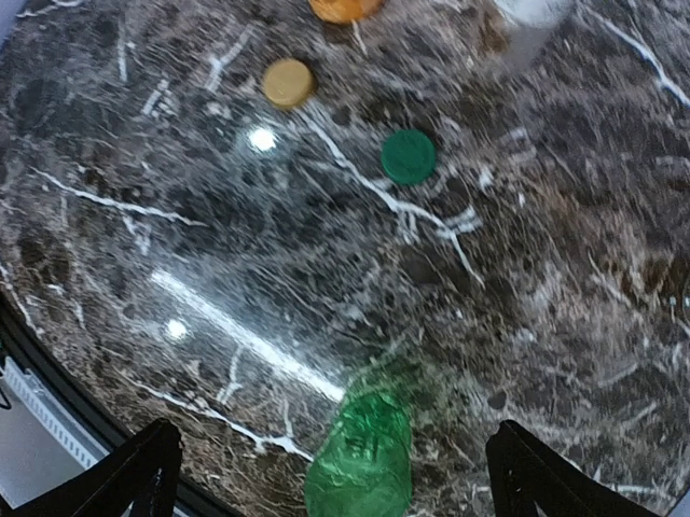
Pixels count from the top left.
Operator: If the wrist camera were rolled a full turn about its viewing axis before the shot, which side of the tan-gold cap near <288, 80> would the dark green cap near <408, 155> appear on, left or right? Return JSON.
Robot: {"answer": "right"}
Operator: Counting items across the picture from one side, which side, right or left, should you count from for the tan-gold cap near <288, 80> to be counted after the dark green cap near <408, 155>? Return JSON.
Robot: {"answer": "right"}
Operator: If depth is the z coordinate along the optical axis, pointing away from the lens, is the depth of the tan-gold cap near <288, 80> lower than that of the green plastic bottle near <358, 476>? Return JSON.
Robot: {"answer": "no"}
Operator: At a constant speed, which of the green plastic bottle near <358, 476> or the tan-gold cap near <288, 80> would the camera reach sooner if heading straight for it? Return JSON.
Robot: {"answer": "the green plastic bottle"}
